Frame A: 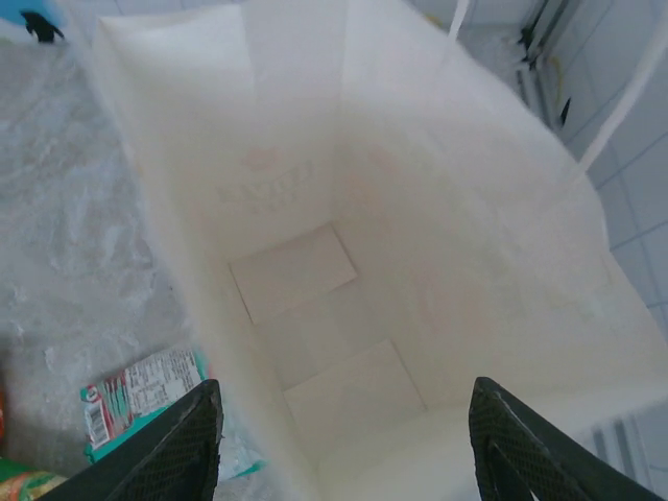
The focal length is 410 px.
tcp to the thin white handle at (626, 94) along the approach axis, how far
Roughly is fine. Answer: 14 in.
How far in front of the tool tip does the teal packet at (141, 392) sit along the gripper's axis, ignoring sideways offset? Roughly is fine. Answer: 7 in.
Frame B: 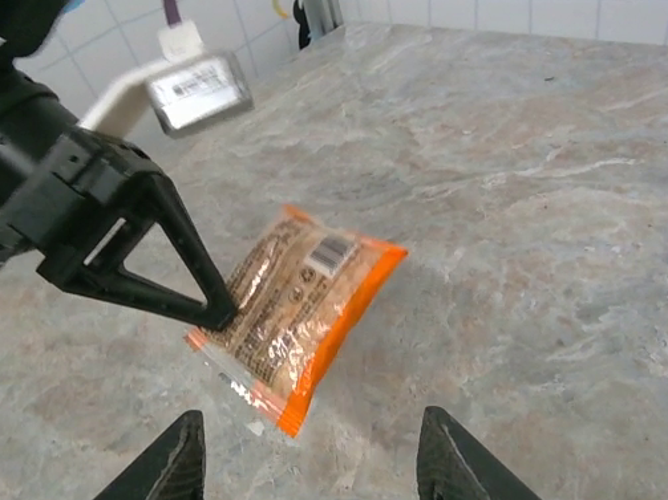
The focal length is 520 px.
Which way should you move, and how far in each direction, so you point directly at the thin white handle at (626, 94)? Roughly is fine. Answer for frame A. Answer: 11 in to the right, 1 in up.
